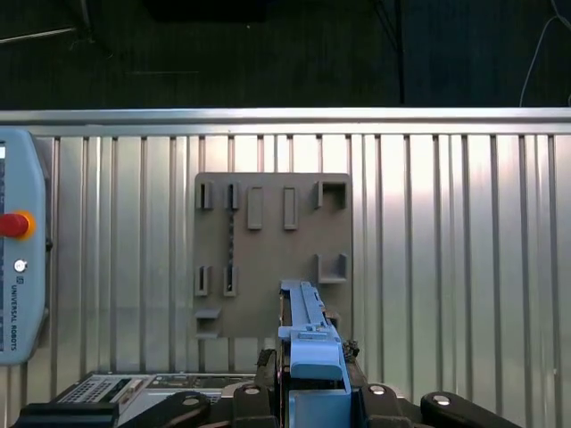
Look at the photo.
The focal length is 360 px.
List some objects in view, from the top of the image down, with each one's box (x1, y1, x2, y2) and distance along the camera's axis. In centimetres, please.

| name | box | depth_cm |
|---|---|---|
| gray electronic device | [0, 129, 46, 366] | 42.9 |
| gray electronic device | [53, 373, 254, 426] | 39.9 |

